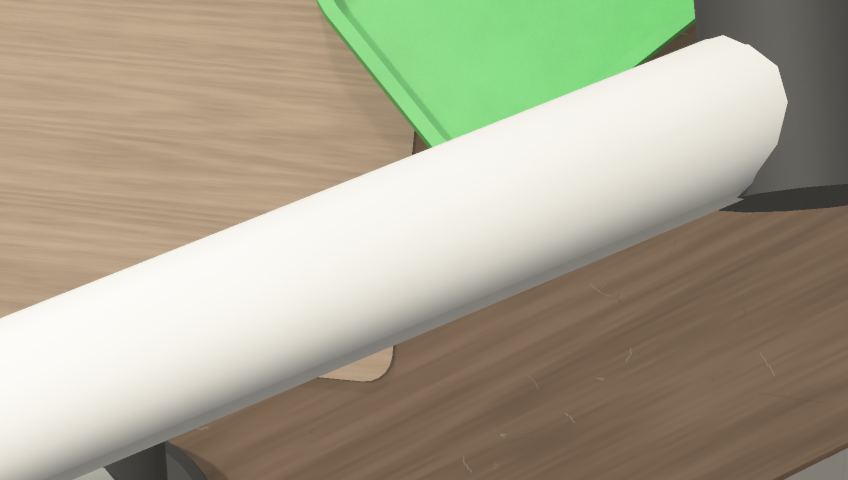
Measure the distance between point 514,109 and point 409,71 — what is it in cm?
4.3

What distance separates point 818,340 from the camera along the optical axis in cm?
139.8

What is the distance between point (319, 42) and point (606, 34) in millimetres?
111

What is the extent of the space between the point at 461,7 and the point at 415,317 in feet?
1.40

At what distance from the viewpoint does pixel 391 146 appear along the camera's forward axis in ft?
4.61

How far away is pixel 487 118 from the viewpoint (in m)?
1.40

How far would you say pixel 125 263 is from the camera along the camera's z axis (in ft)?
4.59

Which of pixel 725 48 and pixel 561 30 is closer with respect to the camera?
pixel 725 48

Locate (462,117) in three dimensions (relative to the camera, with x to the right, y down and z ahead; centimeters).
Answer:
(1.5, -4.7, 140.2)

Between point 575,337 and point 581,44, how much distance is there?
0.373 ft

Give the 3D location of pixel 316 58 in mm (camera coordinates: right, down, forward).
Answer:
(-42, -70, 1407)

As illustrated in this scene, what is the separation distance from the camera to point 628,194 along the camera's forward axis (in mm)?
1015

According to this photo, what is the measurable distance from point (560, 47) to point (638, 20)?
1.26 inches

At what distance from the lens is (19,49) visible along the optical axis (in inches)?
55.43

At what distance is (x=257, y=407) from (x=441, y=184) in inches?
16.22

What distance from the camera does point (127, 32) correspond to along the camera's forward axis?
4.621ft

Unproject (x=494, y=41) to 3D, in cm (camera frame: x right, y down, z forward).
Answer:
(2.7, -7.7, 140.5)

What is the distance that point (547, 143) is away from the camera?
1010 mm

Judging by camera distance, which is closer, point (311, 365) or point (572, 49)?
point (311, 365)

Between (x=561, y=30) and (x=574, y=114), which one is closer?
(x=574, y=114)

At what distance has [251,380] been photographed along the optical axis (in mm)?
973
